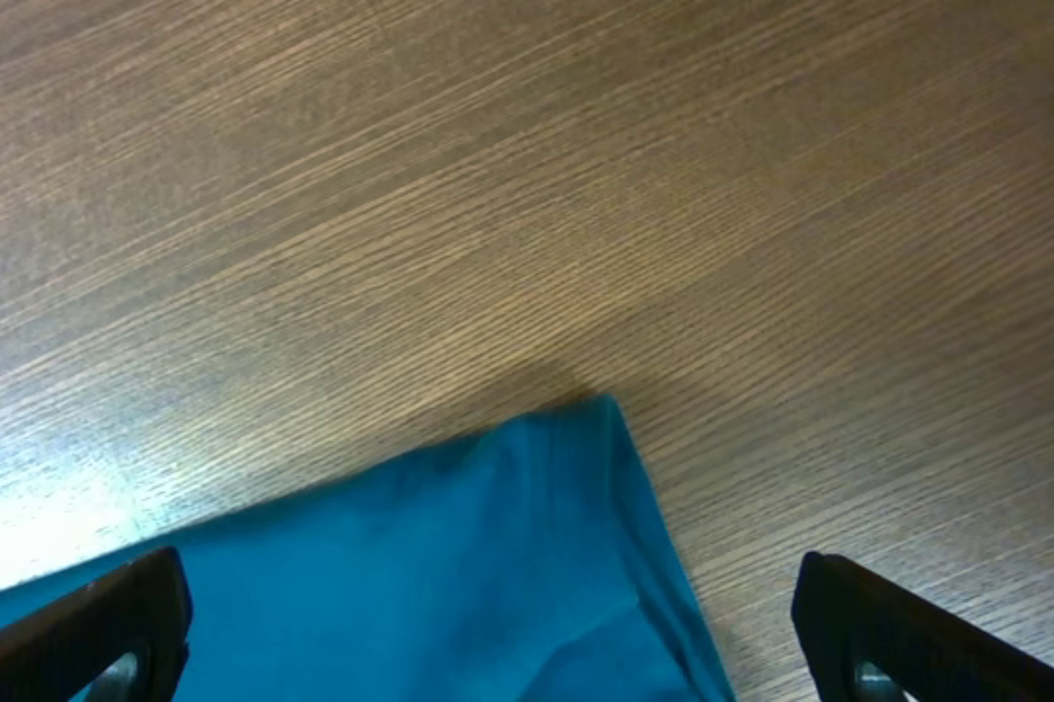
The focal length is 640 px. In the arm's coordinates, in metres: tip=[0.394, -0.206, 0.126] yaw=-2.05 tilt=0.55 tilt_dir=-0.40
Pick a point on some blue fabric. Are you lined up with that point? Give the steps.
Blue fabric: pixel (465, 576)
Going straight down, the gripper lands at: (523, 489)
Error right in the image ≈ -0.021 m
Error up in the image ≈ -0.031 m
Image right, in the arm's axes = (cos(yaw), sin(yaw)) = (cos(-2.05), sin(-2.05)) = (-0.461, -0.887)
Image up, in the arm's axes = (-sin(yaw), cos(yaw)) = (0.887, -0.461)
Move = error right × image right + error up × image up = -0.021 × (-0.461, -0.887) + (-0.031) × (0.887, -0.461) = (-0.018, 0.033) m
New position = tip + move = (0.394, -0.206) + (-0.018, 0.033) = (0.376, -0.173) m
Distance to move = √((-0.018)² + 0.033²) = 0.038 m
Lined up (within 0.02 m)? 0.038 ≥ 0.02, so no
